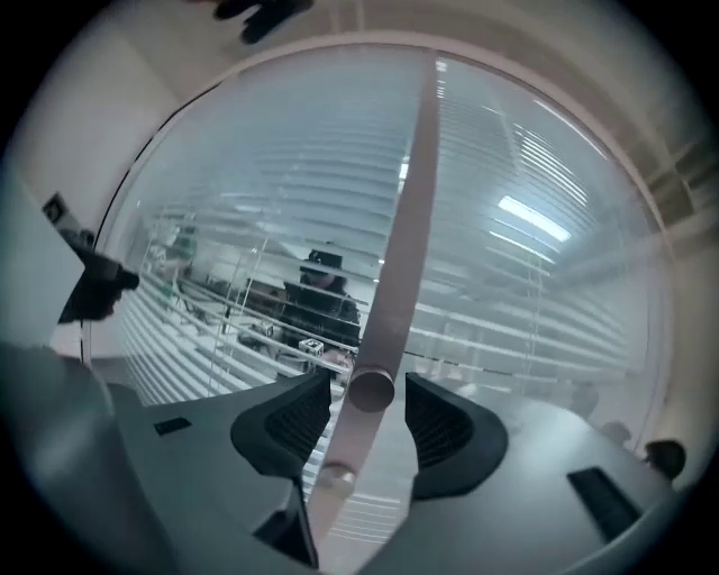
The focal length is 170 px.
**What is the distance between the camera and the spot at pixel (396, 259)? Use cm. Reply in plain English.**
I'd estimate 12.4 cm.

